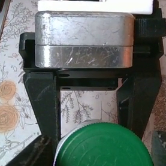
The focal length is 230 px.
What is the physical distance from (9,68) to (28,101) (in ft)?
0.197

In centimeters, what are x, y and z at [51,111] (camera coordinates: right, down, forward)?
(-2.0, 1.8, 15.2)

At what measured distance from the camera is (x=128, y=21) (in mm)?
93

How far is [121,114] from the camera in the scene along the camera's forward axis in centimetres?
18.9

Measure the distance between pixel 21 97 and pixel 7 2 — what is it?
0.168 metres

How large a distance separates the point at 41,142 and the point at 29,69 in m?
0.081

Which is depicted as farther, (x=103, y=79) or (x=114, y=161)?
(x=103, y=79)

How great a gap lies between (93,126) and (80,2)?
51 mm

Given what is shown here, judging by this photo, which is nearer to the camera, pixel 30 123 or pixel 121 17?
pixel 121 17

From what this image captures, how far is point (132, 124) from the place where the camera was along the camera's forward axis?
15.8 cm

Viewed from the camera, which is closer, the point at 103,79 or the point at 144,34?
the point at 144,34

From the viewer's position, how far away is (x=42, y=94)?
0.150 metres

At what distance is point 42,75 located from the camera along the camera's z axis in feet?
0.490

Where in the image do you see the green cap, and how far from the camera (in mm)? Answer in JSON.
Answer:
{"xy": [102, 165], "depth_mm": 91}

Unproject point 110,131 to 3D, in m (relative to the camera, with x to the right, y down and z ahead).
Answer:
(0.011, 0.019, 0.094)

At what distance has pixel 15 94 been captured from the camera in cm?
34.6

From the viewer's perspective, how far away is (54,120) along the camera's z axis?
0.500ft

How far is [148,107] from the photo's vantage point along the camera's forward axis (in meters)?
0.157
